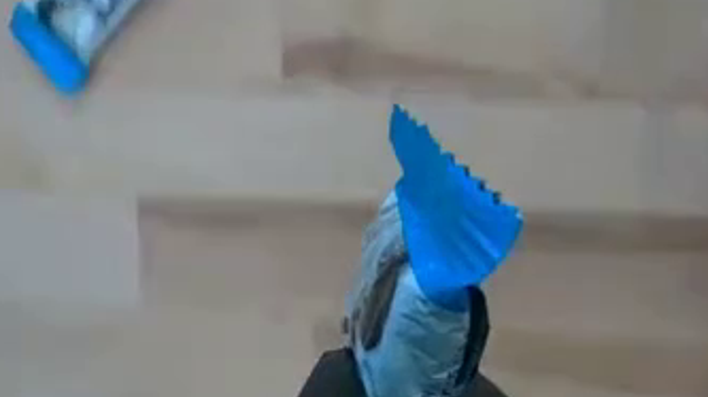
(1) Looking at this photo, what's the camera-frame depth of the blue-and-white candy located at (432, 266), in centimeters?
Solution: 8.4 centimeters or so.
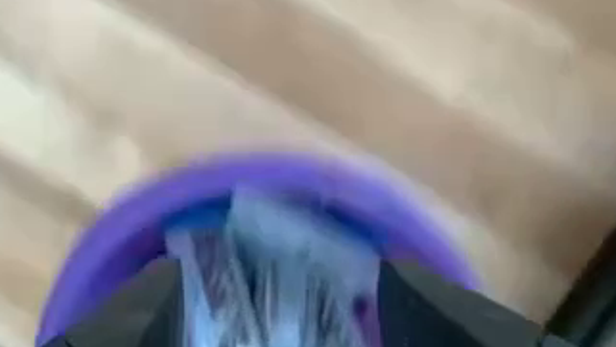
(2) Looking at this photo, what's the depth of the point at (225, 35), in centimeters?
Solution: 29.1 centimeters or so.
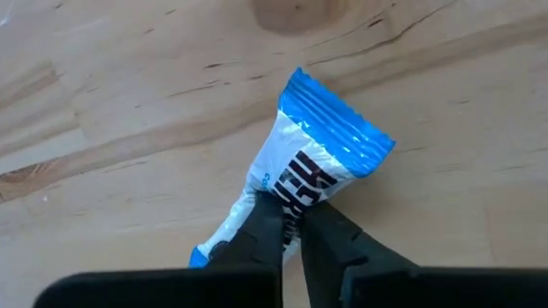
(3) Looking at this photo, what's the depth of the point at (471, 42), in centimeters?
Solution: 6.9 centimeters or so.
